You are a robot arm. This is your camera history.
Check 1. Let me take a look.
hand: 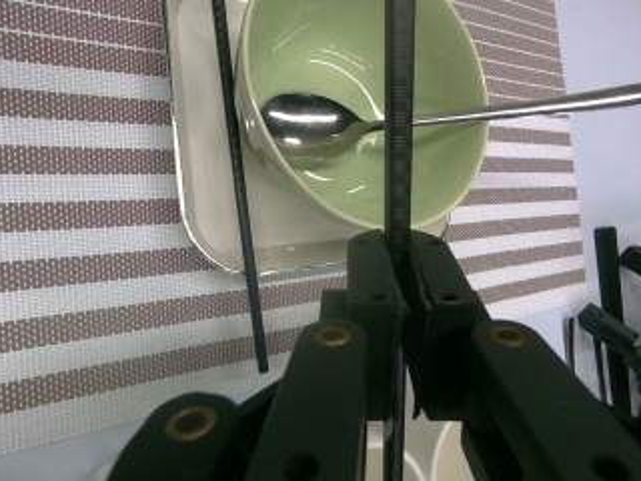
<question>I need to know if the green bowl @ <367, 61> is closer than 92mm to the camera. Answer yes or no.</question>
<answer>No</answer>
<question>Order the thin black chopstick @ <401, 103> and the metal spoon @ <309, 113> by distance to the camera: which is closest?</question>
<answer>The thin black chopstick</answer>
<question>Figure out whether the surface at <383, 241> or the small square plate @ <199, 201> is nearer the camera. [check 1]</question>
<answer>The surface at <383, 241></answer>
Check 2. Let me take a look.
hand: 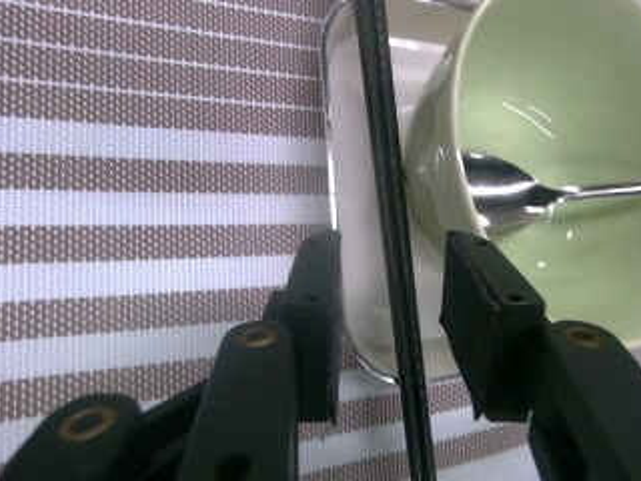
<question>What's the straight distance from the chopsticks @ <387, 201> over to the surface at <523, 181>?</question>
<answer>54mm</answer>
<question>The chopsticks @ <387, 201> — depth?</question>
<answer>154mm</answer>
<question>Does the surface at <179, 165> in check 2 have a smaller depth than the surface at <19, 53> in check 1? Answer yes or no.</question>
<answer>Yes</answer>
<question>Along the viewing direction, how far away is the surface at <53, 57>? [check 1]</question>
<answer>185mm</answer>
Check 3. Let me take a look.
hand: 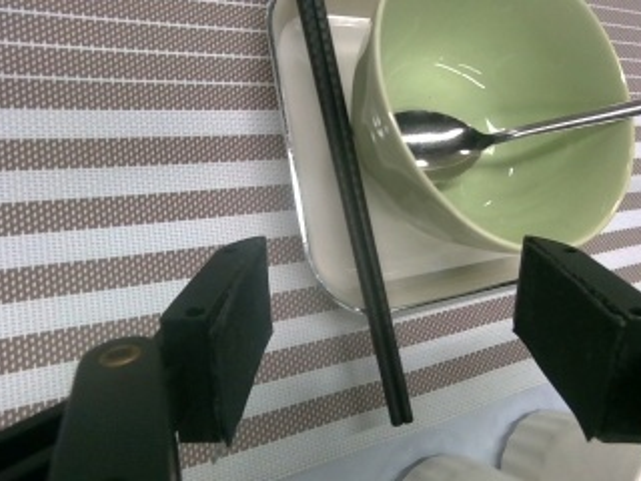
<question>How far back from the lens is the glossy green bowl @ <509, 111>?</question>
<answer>209mm</answer>
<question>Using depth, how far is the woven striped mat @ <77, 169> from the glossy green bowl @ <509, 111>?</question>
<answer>192mm</answer>
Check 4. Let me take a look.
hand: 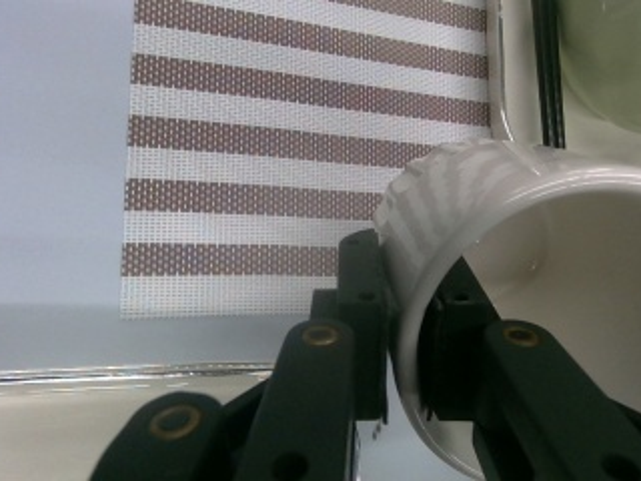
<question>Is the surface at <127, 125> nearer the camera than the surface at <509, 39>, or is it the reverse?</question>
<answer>The surface at <127, 125></answer>
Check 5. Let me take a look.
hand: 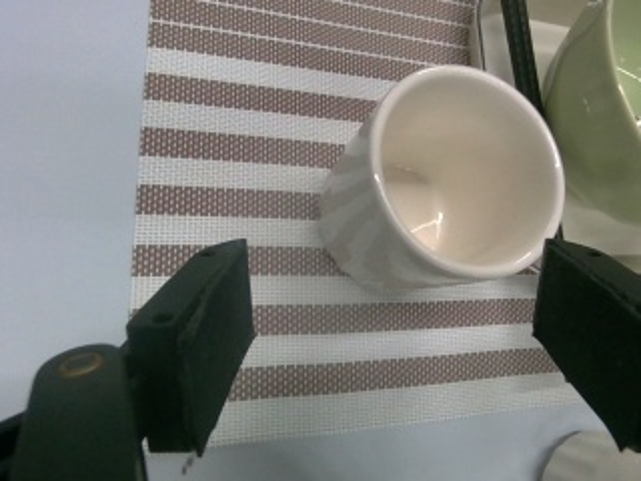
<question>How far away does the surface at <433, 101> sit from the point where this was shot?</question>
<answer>135mm</answer>
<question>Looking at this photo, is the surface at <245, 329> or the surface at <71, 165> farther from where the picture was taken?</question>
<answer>The surface at <71, 165></answer>
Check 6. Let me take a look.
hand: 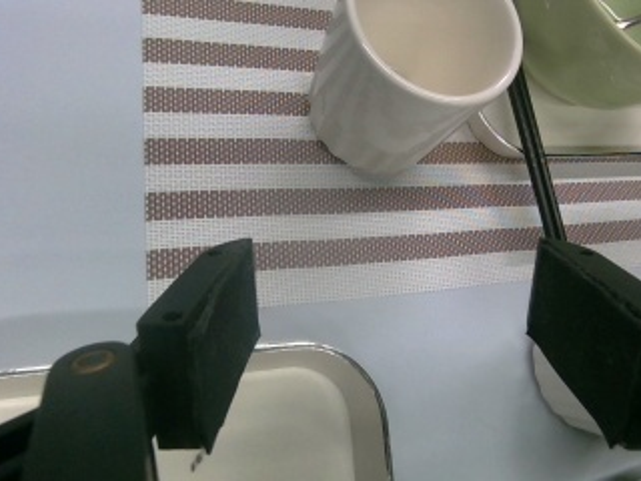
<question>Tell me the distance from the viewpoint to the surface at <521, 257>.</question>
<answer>205mm</answer>
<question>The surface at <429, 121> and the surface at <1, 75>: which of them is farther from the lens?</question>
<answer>The surface at <1, 75></answer>
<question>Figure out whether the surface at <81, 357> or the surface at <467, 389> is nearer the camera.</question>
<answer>The surface at <81, 357></answer>
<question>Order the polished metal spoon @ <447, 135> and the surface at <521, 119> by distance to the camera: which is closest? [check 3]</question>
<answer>The polished metal spoon @ <447, 135></answer>
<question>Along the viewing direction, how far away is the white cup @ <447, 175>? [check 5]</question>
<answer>174mm</answer>
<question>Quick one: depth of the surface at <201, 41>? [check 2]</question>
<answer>161mm</answer>
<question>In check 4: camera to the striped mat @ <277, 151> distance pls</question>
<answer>170mm</answer>
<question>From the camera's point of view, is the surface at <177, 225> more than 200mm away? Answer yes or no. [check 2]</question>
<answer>No</answer>
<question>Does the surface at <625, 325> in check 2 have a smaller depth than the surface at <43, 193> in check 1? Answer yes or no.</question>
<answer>Yes</answer>
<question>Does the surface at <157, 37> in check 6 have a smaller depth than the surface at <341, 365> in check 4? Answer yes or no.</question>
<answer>No</answer>
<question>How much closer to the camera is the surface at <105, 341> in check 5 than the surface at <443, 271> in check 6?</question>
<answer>41mm</answer>
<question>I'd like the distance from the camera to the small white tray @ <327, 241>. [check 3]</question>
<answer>189mm</answer>
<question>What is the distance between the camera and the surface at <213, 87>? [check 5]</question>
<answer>179mm</answer>
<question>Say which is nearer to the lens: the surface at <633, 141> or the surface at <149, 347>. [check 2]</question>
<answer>The surface at <149, 347></answer>
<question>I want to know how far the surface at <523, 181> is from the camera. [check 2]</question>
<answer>160mm</answer>
